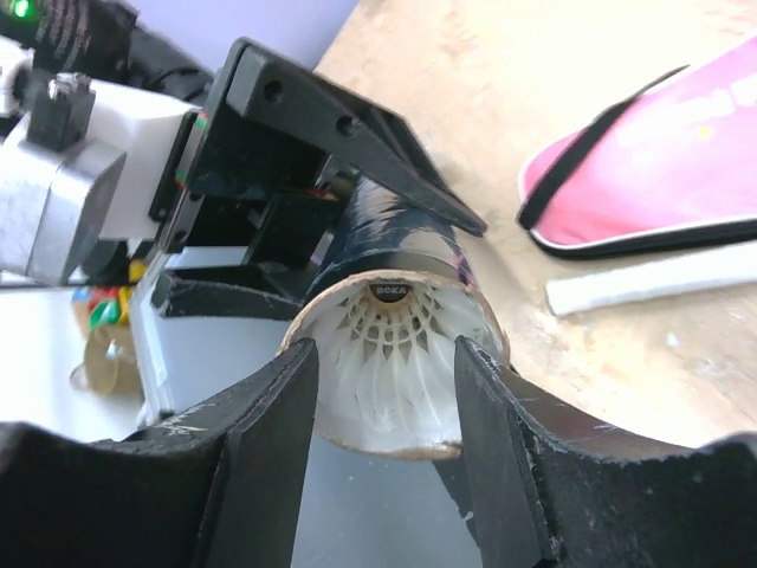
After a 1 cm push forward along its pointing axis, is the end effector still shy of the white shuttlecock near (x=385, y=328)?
yes

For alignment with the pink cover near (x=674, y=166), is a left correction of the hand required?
no

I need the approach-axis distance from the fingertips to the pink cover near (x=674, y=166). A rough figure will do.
Looks like 19 cm.

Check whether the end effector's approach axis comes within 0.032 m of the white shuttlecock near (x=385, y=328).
yes

